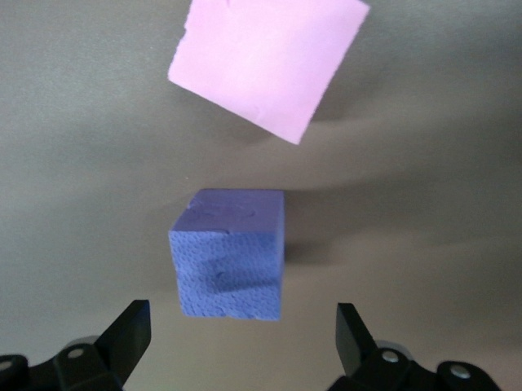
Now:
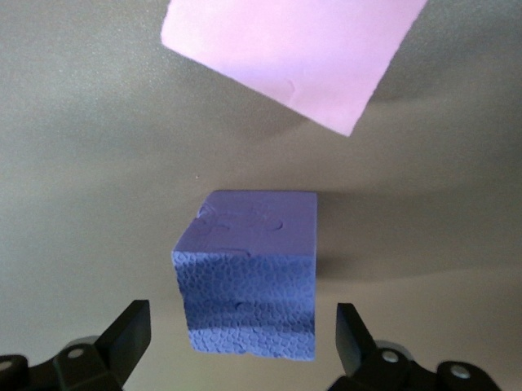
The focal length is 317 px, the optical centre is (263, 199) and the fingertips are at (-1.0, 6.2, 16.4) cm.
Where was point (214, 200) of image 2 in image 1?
[201, 196]
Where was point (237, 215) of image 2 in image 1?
[220, 206]
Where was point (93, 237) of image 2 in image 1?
[95, 230]
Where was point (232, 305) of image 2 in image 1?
[215, 274]
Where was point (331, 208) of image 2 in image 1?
[295, 203]
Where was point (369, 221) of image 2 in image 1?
[327, 213]
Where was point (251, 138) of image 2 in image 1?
[231, 147]
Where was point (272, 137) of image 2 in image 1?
[248, 146]
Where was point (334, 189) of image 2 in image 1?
[297, 188]
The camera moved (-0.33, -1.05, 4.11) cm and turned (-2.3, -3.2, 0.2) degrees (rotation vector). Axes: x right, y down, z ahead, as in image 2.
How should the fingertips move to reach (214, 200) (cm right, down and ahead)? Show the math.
Same point in image 1: (201, 196)
Lens distortion: small
Without the rotation = (201, 196) rotated by (2.3, 3.2, -0.2) degrees = (219, 184)
Shift in y = 184 - 200 = -16 px
Pixels from centre = 184 - 199 = -15 px
Depth = (focal length × move down - pixels from centre × move ahead) / shift = (317 × (-1.05) - (-15) × 4.11) / (-16) = (-332.85 - (-61.65)) / (-16) = -271.2 / (-16) = 16.9 cm
Right of the camera = (x - centre x) × depth / focal length = (214 - 263) × 16.9 / 317 = -2.6 cm
Down from the camera = (y - centre y) × depth / focal length = (200 - 199) × 16.9 / 317 = 0.1 cm
Offset = (right, down, depth) - fingertips = (-2.6, 0.1, 16.9) - (-1.0, 6.2, 16.4) = (-1.6, -6.1, 0.5) cm
Between the fingers? no
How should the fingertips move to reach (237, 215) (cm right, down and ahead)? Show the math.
Same point in image 1: (220, 206)
Lens distortion: small
Without the rotation = (220, 206) rotated by (2.3, 3.2, -0.2) degrees = (238, 193)
Shift in y = 193 - 215 = -22 px
Pixels from centre = 193 - 199 = -6 px
Depth = (focal length × move down - pixels from centre × move ahead) / shift = (317 × (-1.05) - (-6) × 4.11) / (-22) = (-332.85 - (-24.66)) / (-22) = -308.19 / (-22) = 14.0 cm
Right of the camera = (x - centre x) × depth / focal length = (237 - 263) × 14.0 / 317 = -1.1 cm
Down from the camera = (y - centre y) × depth / focal length = (215 - 199) × 14.0 / 317 = 0.7 cm
Offset = (right, down, depth) - fingertips = (-1.1, 0.7, 14.0) - (-1.0, 6.2, 16.4) = (-0.1, -5.5, -2.4) cm
Between the fingers? no
